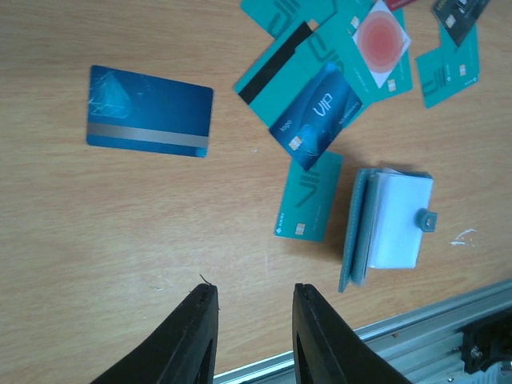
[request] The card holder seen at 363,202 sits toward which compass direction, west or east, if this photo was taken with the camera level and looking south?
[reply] west
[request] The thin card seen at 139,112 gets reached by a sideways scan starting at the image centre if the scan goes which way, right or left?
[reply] left
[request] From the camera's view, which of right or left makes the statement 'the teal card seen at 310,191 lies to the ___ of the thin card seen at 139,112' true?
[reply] right
